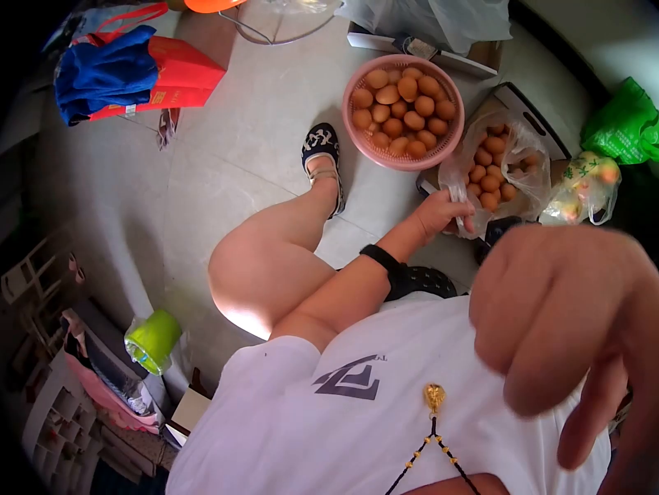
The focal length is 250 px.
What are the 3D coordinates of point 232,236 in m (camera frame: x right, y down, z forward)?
(-0.123, -0.016, 0.304)

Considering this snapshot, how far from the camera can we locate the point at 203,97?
587mm

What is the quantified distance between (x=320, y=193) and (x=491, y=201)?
0.419 m

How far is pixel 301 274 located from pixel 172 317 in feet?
3.600

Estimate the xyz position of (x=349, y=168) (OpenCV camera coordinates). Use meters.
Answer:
(0.048, -0.210, 0.656)

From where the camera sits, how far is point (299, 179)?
2.245 ft

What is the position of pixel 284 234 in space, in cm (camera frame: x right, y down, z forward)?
(-6.2, -1.8, 34.5)

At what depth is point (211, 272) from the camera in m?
0.272

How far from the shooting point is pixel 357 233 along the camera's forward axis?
719mm

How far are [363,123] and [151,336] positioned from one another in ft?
3.934

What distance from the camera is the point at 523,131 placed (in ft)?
1.045

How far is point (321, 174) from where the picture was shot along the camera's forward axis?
1.938ft

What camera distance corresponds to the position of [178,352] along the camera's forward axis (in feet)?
5.739

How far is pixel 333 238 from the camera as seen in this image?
0.742 m

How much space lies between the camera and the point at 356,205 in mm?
681
